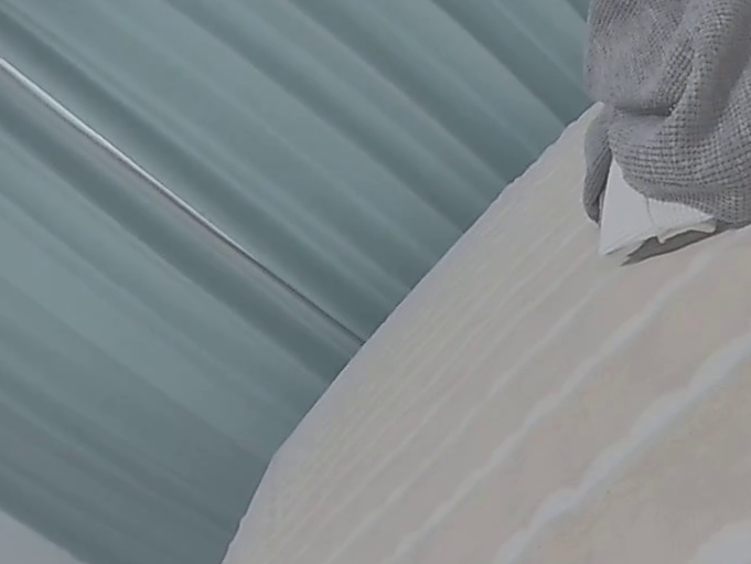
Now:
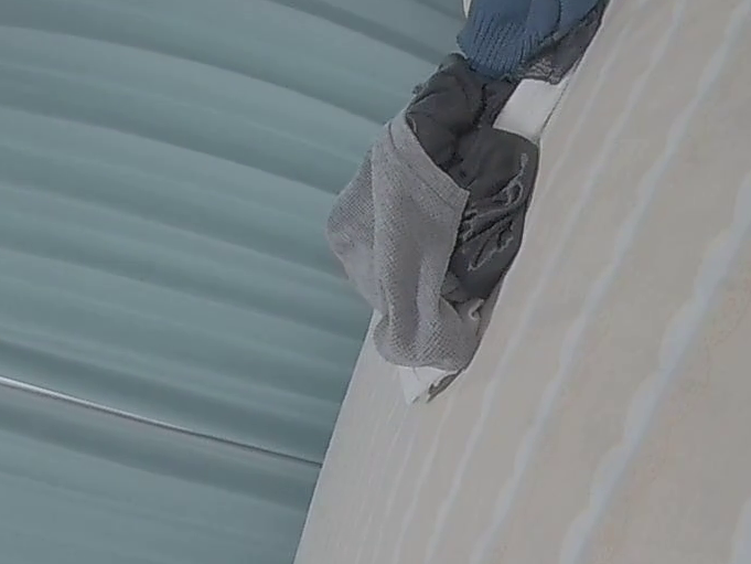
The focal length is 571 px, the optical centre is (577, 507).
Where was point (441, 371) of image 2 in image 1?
[701, 217]
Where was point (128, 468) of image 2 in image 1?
[164, 264]
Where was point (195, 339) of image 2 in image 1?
[291, 156]
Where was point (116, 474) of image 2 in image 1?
[149, 265]
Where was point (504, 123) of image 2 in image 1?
out of view
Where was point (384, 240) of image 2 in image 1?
out of view
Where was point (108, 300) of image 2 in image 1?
[219, 79]
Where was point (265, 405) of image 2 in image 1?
[333, 256]
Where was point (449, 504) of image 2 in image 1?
[684, 401]
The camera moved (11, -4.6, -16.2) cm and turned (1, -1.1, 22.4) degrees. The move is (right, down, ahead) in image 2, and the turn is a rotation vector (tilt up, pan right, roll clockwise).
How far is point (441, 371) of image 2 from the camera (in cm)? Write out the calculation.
Same point in image 1: (701, 217)
Lens distortion: too large to triangulate
Depth ≈ 41.7 cm
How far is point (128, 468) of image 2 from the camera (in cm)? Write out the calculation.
Same point in image 1: (164, 264)
Lens distortion: too large to triangulate
Depth ≈ 148.3 cm
